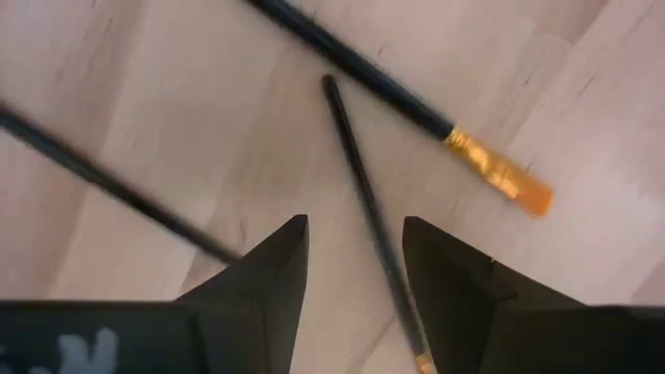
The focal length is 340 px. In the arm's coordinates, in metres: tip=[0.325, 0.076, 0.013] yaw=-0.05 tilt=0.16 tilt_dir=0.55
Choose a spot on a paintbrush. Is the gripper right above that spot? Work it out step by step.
Paintbrush: at (366, 197)
Spot straight below the gripper: (348, 218)
Error right in the picture ≈ 0.007 m
Error up in the picture ≈ 0.009 m
Picture right, in the arm's axes = (cos(yaw), sin(yaw)) = (cos(-0.05), sin(-0.05)) = (0.999, -0.050)
Picture up, in the arm's axes = (-sin(yaw), cos(yaw)) = (0.050, 0.999)
Move = error right × picture right + error up × picture up = 0.007 × (0.999, -0.050) + 0.009 × (0.050, 0.999) = (0.007, 0.009) m
Target = tip + move = (0.325, 0.076) + (0.007, 0.009) = (0.332, 0.085) m
Distance to move = √(0.007² + 0.009²) = 0.011 m
Lined up (within 0.02 m)? 0.011 < 0.02, so yes
